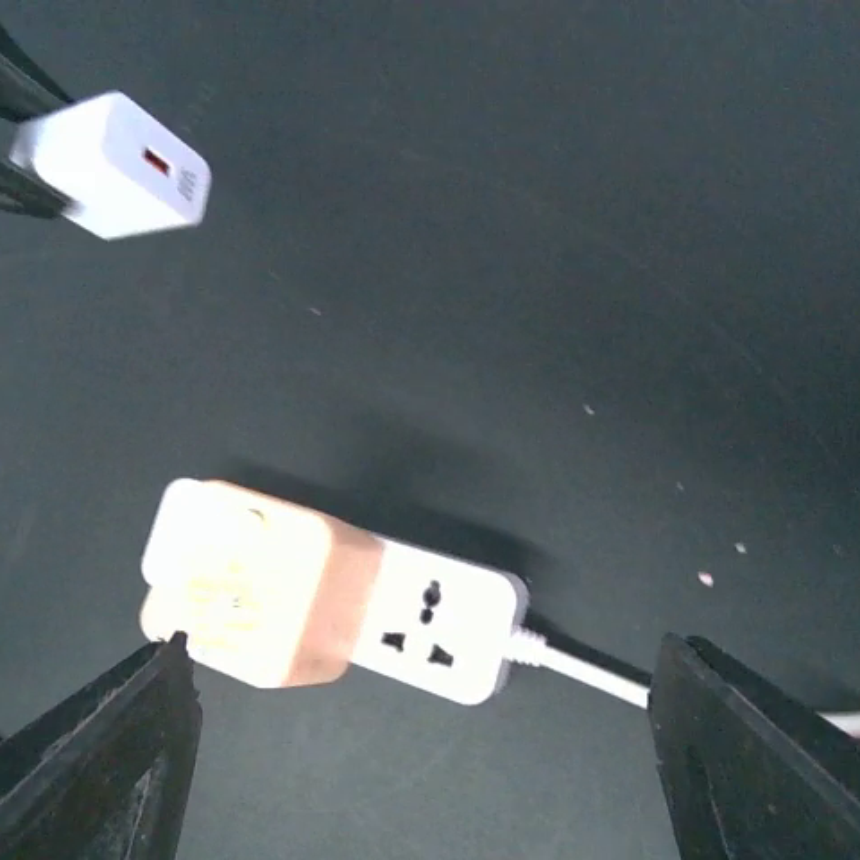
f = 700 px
**Question:** Which way in the image would the strip at (438, 627) need to slide to cover the held plug at (115, 165), left or right?
**Answer:** left

**Question:** If someone pokes the left side of the held plug at (115, 165) from the camera's perspective, does it slide closer or farther with respect to the strip at (438, 627)?
**Answer:** closer

